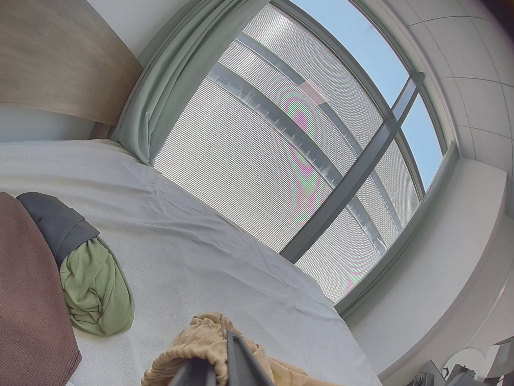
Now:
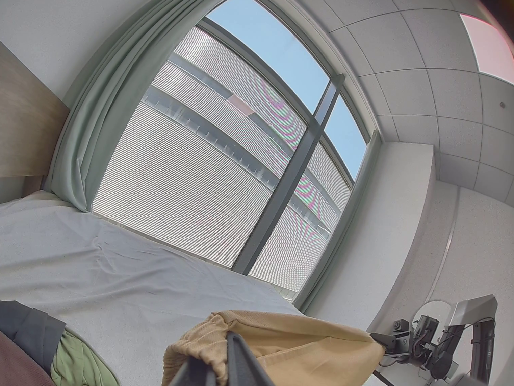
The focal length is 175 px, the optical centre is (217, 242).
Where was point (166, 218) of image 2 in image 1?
[224, 185]
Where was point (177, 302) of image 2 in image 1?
[219, 259]
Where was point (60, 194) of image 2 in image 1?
[126, 144]
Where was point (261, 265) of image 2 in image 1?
[309, 260]
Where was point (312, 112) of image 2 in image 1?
[390, 106]
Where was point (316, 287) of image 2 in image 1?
[361, 297]
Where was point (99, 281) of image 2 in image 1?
[146, 215]
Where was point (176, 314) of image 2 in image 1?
[216, 268]
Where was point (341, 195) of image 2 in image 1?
[408, 207]
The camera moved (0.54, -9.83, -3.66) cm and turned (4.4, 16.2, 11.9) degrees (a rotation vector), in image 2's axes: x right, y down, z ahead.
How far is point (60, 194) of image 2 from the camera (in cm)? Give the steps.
Same point in image 1: (126, 144)
Lens distortion: too large to triangulate
Depth by eye ≈ 72.0 cm
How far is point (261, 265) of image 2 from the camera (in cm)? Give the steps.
Same point in image 1: (309, 260)
Lens distortion: too large to triangulate
Depth by eye ≈ 162.8 cm
